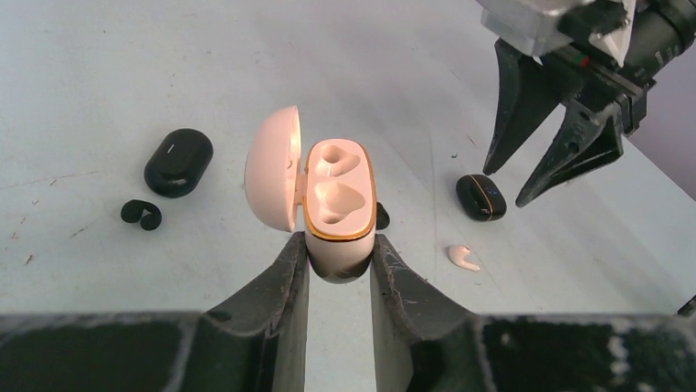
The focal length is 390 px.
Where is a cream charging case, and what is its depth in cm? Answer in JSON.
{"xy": [332, 186], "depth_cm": 12.7}
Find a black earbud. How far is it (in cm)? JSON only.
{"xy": [136, 206], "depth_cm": 27.8}
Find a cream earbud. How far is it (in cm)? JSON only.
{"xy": [459, 252], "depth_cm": 36.0}
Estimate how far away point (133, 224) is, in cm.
28.0
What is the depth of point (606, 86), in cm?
20.7
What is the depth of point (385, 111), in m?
0.460
